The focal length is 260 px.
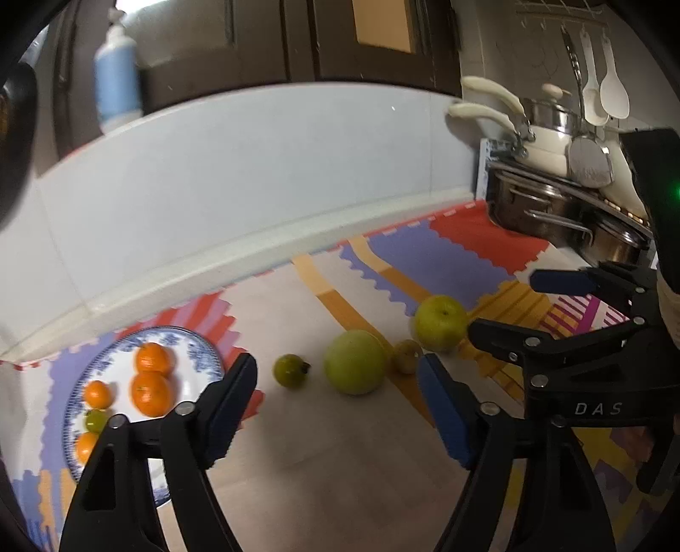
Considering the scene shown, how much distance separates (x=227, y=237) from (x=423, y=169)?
335mm

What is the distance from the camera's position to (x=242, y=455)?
0.151 metres

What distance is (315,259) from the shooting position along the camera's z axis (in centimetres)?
35.4

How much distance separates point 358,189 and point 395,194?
0.244 ft

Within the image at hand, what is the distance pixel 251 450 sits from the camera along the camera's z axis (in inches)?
6.11

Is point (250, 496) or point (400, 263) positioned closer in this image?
point (250, 496)

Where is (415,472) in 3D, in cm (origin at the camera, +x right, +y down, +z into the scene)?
(5.1, 12.0, 13.4)

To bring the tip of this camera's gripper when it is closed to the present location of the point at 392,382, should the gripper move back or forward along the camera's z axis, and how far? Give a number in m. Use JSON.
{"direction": "forward", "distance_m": 0.068}

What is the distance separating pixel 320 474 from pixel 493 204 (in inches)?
20.97

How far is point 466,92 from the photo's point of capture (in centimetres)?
40.6

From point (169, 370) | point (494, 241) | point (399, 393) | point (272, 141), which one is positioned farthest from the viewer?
point (494, 241)

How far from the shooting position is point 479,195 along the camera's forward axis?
0.455m

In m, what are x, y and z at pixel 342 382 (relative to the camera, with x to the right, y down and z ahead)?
(0.004, 0.068, 0.180)

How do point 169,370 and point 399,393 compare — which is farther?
point 169,370

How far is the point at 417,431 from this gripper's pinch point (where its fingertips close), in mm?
92

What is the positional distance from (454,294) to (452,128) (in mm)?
324

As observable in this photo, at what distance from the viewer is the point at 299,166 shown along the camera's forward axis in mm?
307

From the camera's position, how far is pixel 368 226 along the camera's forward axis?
0.388 m

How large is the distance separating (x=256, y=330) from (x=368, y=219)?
0.232 metres

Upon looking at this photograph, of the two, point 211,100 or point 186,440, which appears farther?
point 211,100

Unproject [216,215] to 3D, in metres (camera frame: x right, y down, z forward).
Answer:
(-0.148, -0.089, 0.287)

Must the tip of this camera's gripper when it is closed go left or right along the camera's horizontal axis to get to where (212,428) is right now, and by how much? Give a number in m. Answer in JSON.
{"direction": "left", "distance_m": 0.038}

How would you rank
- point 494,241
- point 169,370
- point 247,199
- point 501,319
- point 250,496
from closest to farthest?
1. point 250,496
2. point 169,370
3. point 501,319
4. point 247,199
5. point 494,241

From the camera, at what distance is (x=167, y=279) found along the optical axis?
0.930 feet

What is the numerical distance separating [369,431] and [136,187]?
1.107ft

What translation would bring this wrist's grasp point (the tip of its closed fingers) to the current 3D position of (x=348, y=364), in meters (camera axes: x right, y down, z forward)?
(0.008, 0.019, 0.047)

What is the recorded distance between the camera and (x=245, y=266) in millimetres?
322
